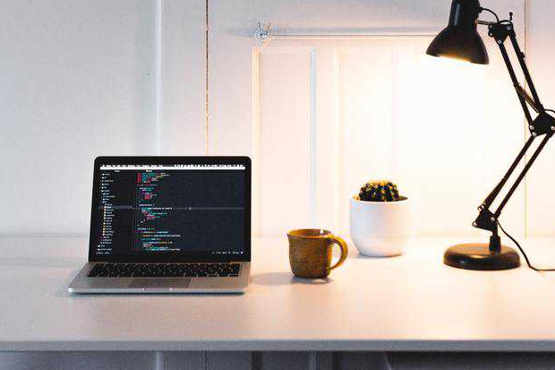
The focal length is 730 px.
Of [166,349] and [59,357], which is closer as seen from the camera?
[166,349]

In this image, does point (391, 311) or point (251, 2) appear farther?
point (251, 2)

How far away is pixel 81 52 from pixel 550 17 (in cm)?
106

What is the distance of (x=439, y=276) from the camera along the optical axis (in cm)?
135

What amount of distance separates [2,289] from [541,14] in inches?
49.3

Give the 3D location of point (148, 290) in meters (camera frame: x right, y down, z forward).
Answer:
(-0.22, 0.18, 1.25)

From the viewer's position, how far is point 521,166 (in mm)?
1657

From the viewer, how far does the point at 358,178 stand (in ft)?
5.49

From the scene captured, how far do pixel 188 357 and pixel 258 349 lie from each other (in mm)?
676

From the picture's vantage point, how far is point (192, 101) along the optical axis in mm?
1645

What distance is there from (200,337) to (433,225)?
2.63ft

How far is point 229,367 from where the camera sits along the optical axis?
65.3 inches

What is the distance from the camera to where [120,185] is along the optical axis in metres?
1.46

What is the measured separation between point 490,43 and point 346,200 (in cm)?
48

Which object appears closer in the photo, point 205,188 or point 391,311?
point 391,311

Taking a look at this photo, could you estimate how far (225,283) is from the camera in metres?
1.27

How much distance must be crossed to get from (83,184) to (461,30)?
91 cm

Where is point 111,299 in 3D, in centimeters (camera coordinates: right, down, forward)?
(-27, 19, 123)

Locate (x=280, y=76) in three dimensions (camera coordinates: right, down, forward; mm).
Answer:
(7, -245, 1652)

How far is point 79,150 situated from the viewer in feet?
5.53

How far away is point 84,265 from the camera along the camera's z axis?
1.41m
